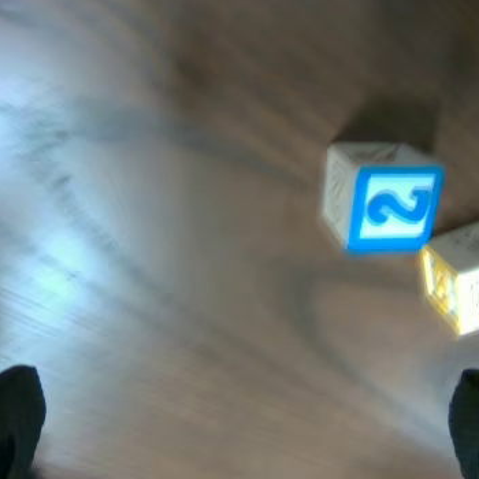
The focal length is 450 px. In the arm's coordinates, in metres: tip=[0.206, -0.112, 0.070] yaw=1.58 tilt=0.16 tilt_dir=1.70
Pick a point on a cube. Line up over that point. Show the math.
Cube: at (383, 178)
Going straight down, the gripper lands at: (205, 229)
Offset right in the image ≈ 0.052 m
Offset up in the image ≈ 0.029 m
Image right, in the arm's axes = (cos(yaw), sin(yaw)) = (cos(1.58), sin(1.58)) = (-0.009, 1.000)
Image up, in the arm's axes = (-sin(yaw), cos(yaw)) = (-1.000, -0.009)
Move = offset right × image right + offset up × image up = 0.052 × (-0.009, 1.000) + 0.029 × (-1.000, -0.009) = (-0.029, 0.052) m
Goal = tip + move = (0.206, -0.112) + (-0.029, 0.052) = (0.177, -0.060) m
Length of the move = √((-0.029)² + 0.052²) = 0.060 m
Lined up to begin with (within 0.02 m)? 0.060 ≥ 0.02, so no
